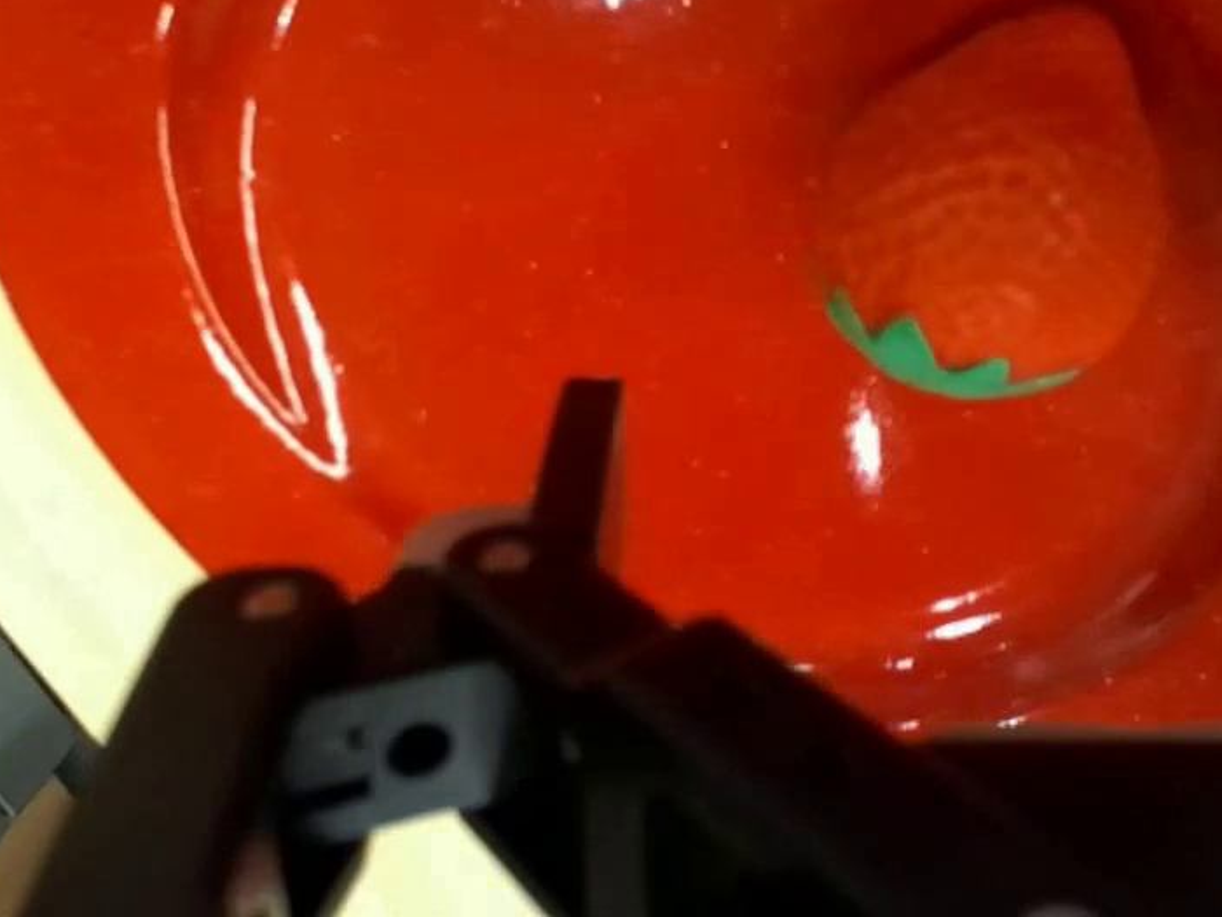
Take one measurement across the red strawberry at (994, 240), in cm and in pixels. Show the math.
Actual span ≈ 4.7 cm
Edges: (953, 47), (1028, 393)
Span in pixels = √((1028 - 953)² + (393 - 47)²) = 354 px
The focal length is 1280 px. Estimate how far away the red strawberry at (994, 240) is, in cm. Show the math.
Depth = focal length · actual span / span in pixels = 1280 · 4.7 / 354 = 17.0 cm
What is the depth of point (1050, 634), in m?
0.236
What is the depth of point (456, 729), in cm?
11.2
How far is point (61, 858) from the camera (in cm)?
8.0
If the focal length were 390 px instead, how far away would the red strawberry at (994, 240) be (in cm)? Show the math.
Depth = focal length · actual span / span in pixels = 390 · 4.7 / 354 = 5.2 cm
